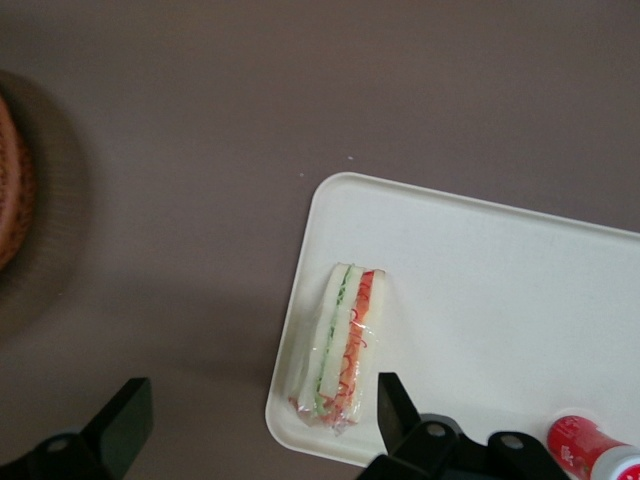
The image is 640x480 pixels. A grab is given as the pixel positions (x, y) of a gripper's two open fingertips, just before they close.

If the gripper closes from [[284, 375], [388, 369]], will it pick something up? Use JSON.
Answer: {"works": true}

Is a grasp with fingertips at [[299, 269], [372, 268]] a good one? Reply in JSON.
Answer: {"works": false, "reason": "slips"}

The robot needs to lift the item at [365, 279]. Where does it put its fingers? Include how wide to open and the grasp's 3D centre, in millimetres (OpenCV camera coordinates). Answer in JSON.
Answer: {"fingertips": [[300, 328], [387, 354]], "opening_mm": 73, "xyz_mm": [17, 78, 312]}

